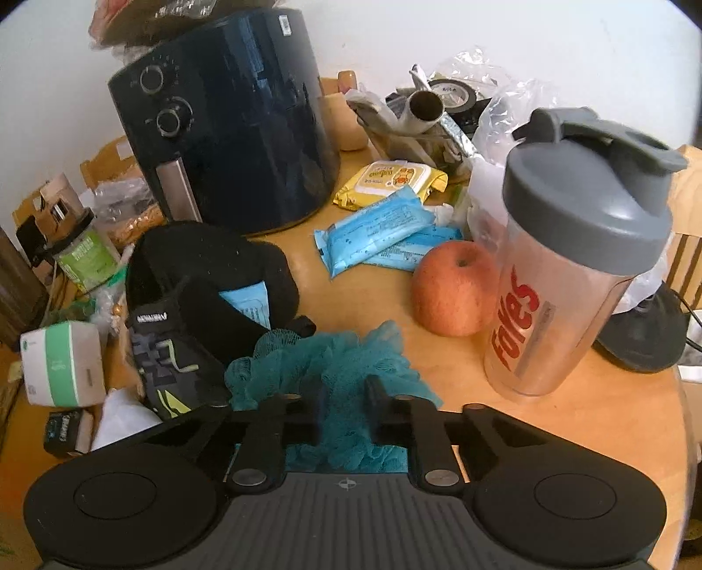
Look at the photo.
- Camera distance of the apple near (454, 290) (millimeters)?
- ~228 mm.
- How far does the gloves near (176, 351) lie from the point of view of this shot (millimeters)?
- ~214 mm.
- What's the distance between the spot at (184, 114) and the gloves near (176, 351) (millimeters)?
- ~234 mm.
- does the spot at (543, 241) sit closer to the lens than the spot at (98, 297) does
Return a boolean.
- True
- Say the depth of the spot at (220, 278). (Unit: millimeters)
- ~244 mm.
